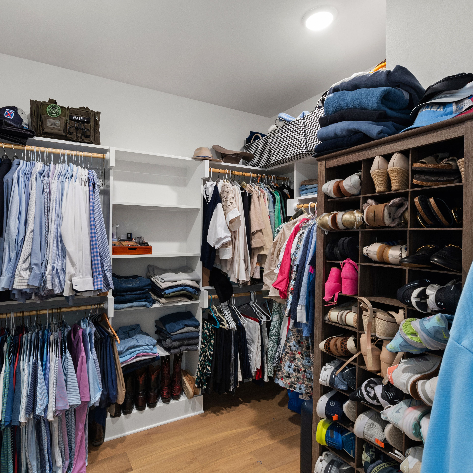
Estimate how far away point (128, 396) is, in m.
2.295
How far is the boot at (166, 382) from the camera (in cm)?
249.4
